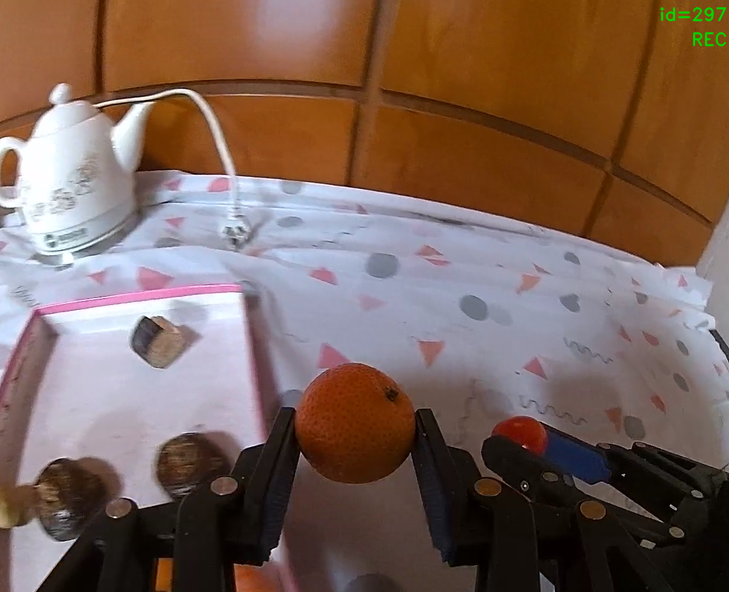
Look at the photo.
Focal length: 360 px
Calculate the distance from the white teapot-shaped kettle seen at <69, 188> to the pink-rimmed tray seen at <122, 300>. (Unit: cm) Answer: Around 16.1 cm.
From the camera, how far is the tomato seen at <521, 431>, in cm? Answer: Around 16.3 cm.
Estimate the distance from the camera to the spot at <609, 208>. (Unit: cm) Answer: Around 47.6 cm.
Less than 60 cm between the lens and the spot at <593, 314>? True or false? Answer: True.
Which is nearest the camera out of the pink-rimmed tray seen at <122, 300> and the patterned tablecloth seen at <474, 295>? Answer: The pink-rimmed tray.
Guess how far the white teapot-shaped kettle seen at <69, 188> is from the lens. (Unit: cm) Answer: Around 25.9 cm.
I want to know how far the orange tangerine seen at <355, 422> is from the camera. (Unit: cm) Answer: Around 9.6 cm.
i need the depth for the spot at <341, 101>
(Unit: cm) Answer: Around 39.5 cm.
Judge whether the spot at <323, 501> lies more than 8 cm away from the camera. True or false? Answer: True.
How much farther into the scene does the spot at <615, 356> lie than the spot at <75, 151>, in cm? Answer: Around 7.4 cm.
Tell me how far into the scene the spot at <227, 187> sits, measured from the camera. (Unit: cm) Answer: Around 40.5 cm.
